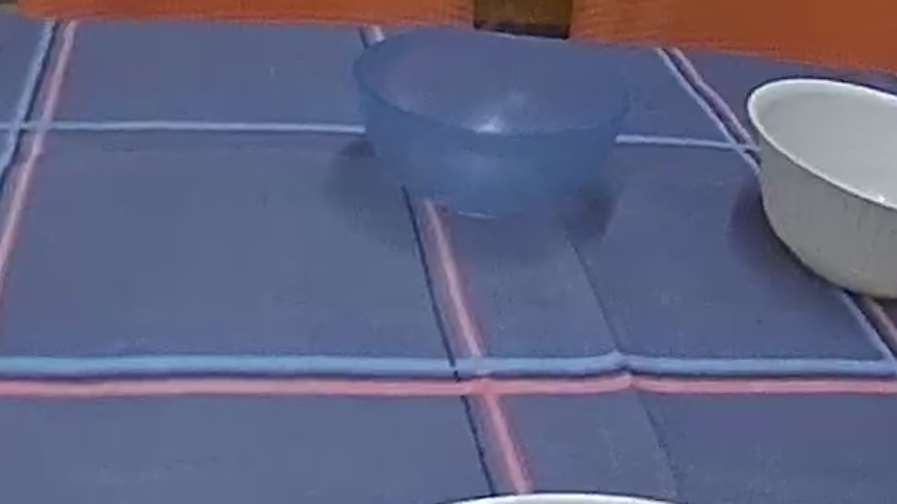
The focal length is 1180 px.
For the white bowl at pixel column 883, row 160 to end up at the blue bowl at pixel column 469, row 89, does it shift right or left?
left
For grasp planning: is the width of the blue bowl at pixel column 469, row 89 less than 15 centimetres?
yes
